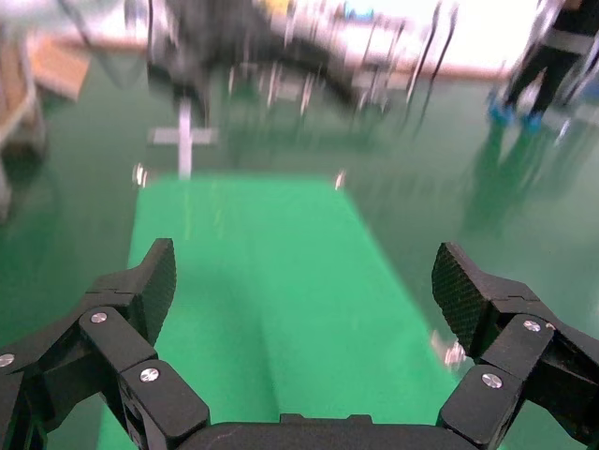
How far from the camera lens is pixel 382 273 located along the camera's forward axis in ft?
2.752

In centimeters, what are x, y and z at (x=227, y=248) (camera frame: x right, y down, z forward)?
(-15.5, 5.1, 87.3)

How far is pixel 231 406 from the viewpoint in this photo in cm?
59.8

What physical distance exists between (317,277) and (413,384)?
0.269m

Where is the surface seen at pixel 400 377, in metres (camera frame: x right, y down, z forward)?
(0.159, 0.242, 0.653)

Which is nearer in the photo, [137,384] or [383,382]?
[137,384]

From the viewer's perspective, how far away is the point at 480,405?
0.253 ft

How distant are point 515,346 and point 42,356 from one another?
0.347ft

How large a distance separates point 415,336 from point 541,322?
0.654 m

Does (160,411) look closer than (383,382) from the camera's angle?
Yes

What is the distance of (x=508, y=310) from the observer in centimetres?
11.0

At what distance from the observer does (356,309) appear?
0.761 meters

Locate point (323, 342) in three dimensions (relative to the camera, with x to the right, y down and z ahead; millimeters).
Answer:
(40, 202, 701)

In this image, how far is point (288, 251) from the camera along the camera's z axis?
0.876m

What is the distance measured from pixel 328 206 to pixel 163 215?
0.401 m

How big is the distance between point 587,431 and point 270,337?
0.639 meters

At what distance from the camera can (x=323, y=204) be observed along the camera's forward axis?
102.2cm

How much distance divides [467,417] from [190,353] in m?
0.649

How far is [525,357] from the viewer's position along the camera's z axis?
0.091 metres

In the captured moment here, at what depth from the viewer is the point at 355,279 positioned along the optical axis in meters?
0.822
